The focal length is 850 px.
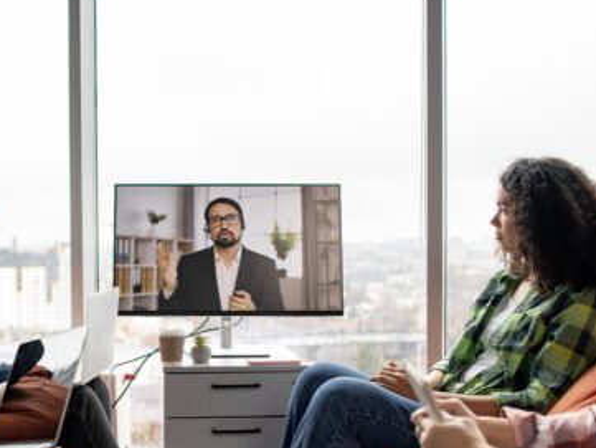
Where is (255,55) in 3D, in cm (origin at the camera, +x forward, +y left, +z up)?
(335, 17, 65)

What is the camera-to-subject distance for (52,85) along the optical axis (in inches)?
133

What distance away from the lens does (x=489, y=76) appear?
10.3 feet

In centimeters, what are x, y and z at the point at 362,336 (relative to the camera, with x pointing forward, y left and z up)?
(331, -25, -44)

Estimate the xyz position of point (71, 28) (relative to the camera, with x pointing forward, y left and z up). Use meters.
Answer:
(3.32, 0.90, 0.77)

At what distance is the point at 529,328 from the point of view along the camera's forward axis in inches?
85.8

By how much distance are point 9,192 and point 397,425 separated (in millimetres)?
1988

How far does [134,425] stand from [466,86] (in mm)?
1865

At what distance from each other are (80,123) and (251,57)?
2.37 feet

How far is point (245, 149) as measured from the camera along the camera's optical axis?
3.34 m

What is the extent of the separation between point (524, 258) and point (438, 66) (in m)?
1.15

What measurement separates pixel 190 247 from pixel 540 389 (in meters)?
1.29

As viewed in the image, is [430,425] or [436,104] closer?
[430,425]

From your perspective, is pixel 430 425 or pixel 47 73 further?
pixel 47 73

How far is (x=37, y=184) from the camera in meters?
3.37

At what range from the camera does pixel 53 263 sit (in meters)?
3.37

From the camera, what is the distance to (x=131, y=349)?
132 inches

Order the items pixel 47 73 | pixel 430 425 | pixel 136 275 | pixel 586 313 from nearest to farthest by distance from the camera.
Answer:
pixel 430 425
pixel 586 313
pixel 136 275
pixel 47 73

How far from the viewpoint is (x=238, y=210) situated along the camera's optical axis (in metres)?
2.92

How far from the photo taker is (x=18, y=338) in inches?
133

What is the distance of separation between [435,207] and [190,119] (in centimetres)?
100

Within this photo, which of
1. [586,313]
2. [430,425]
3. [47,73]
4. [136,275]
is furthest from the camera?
[47,73]

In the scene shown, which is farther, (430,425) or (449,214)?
(449,214)
